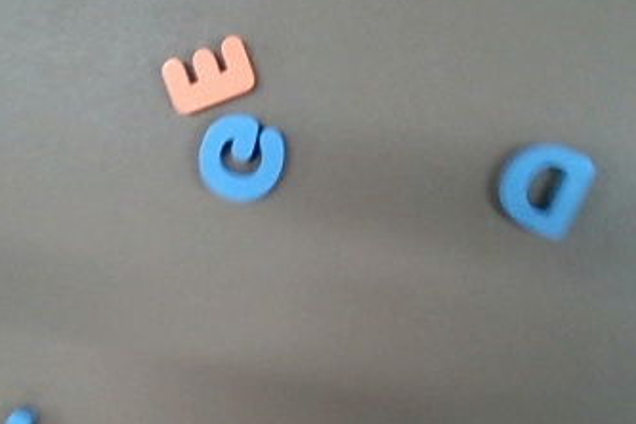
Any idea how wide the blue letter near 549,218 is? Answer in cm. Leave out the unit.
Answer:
3.2
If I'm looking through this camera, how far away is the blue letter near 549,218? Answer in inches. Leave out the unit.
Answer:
11.1
